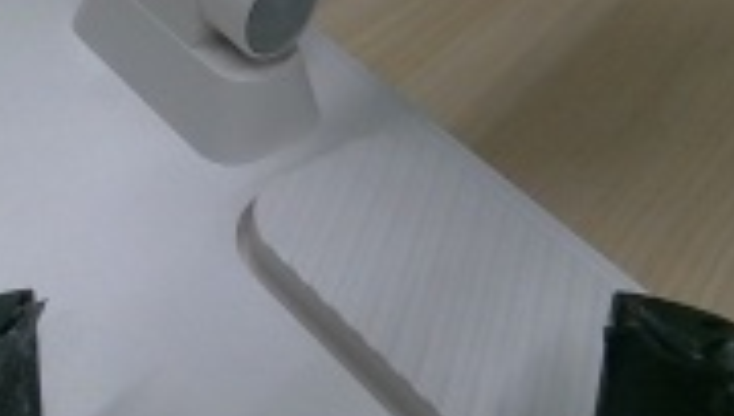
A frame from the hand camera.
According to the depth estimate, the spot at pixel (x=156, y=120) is 6 inches from the camera.
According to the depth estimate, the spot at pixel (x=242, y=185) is 6 inches from the camera.
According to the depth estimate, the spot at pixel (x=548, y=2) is 9 inches from the camera.
